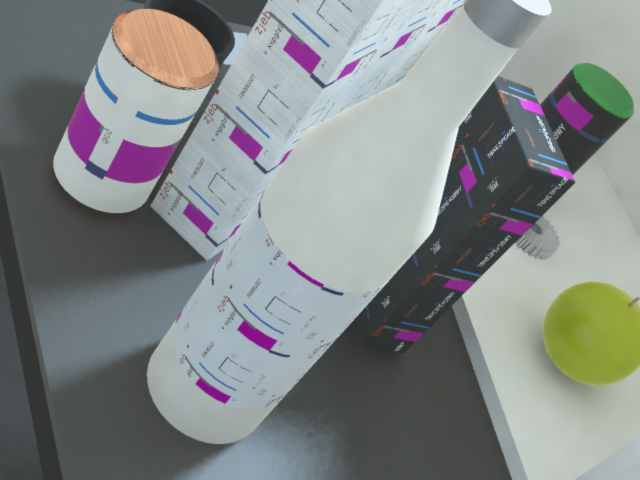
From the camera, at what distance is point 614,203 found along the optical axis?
3.053ft

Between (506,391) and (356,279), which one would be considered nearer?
(356,279)

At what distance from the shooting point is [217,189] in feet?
1.892

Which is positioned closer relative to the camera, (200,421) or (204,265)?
(200,421)

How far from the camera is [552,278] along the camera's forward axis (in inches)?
30.76

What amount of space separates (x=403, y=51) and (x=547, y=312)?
0.234m

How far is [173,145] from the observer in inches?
22.15

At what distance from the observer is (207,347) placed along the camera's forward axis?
472 mm

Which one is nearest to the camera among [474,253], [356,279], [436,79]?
[436,79]

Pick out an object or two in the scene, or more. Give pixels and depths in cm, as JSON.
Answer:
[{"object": "box", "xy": [473, 213], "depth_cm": 55.0}, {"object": "can", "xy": [134, 110], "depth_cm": 52.5}]

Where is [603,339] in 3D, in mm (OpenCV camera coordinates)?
(204, 72, 653)

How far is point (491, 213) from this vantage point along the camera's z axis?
541 mm

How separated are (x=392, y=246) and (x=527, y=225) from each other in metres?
0.178

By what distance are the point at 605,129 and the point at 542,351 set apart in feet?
0.689

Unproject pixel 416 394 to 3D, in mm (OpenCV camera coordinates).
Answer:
(67, 107, 627)

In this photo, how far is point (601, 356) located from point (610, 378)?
0.024 m

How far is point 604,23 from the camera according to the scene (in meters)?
0.853

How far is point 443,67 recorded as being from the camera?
36.8 cm
